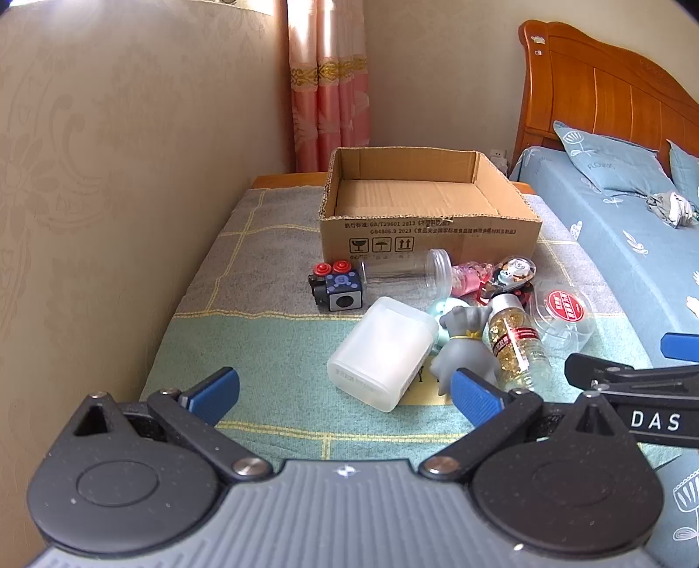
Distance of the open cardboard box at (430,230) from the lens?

33.0 centimetres.

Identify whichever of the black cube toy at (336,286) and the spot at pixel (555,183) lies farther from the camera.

The spot at pixel (555,183).

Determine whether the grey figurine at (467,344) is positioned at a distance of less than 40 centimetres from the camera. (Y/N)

Y.

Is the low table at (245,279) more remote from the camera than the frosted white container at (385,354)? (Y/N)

Y.

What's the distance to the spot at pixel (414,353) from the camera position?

25.4 centimetres.

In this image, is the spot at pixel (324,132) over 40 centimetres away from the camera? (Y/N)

Y.

